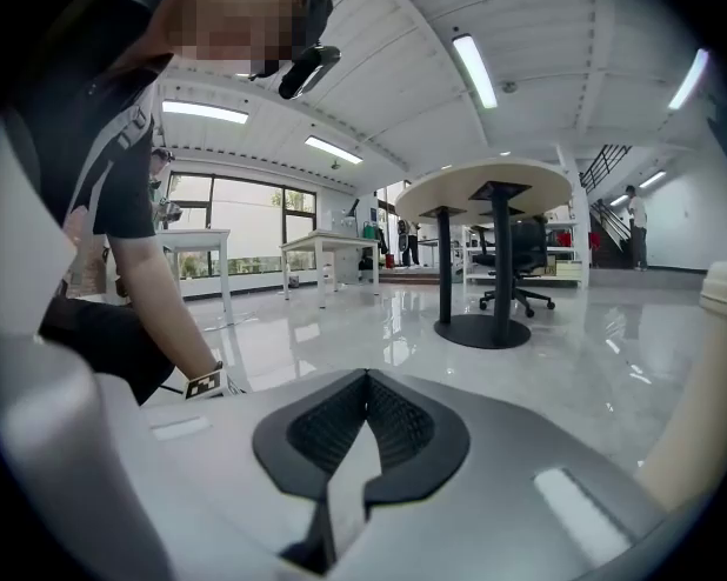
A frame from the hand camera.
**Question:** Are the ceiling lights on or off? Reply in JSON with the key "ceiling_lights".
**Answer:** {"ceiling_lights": "on"}

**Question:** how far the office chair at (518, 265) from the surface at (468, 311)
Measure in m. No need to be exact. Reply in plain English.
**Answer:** Around 0.5m, point to point.

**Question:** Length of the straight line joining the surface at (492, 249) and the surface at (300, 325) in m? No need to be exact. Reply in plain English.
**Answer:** I'd say 3.1m.

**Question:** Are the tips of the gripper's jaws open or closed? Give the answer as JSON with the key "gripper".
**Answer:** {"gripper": "closed"}

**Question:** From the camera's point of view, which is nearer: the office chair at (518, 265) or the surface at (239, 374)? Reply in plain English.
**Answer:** The nearer one is the surface at (239, 374).

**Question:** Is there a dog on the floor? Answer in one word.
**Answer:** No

